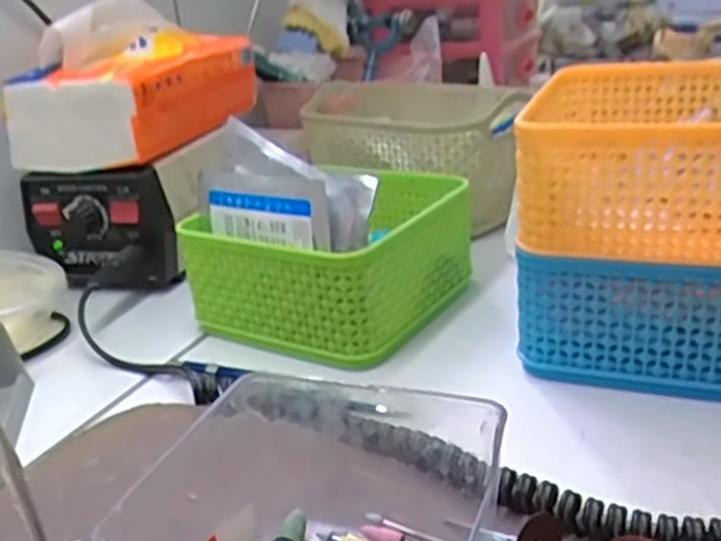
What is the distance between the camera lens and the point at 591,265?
1.127ft

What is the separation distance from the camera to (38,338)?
0.477 metres

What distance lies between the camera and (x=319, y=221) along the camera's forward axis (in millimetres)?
383

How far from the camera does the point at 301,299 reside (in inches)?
15.88

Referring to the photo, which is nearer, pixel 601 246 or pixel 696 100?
pixel 601 246

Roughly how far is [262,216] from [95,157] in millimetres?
151

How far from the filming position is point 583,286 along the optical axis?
0.350 m

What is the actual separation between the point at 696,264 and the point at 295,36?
0.509m

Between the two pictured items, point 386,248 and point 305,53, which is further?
point 305,53

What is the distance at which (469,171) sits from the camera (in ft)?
1.739

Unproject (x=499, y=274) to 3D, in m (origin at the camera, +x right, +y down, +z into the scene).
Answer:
(0.084, 0.003, 0.486)

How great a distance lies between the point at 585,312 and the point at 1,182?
44.4 centimetres

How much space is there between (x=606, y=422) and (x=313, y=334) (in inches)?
5.81

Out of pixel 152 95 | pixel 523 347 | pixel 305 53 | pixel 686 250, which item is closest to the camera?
pixel 686 250

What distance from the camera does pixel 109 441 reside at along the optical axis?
0.357 m

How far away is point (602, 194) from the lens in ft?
1.077

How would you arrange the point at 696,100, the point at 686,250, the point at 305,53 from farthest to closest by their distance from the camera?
the point at 305,53 > the point at 696,100 > the point at 686,250

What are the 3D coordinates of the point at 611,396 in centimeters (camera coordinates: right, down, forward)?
(11.3, 5.7, 36.2)

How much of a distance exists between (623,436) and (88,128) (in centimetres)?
35.3

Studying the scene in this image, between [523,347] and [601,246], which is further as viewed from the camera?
[523,347]

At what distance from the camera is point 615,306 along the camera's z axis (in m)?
0.348

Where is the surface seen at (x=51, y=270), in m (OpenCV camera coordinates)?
(-0.190, 0.000, 0.480)

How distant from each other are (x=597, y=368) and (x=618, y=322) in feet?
0.086
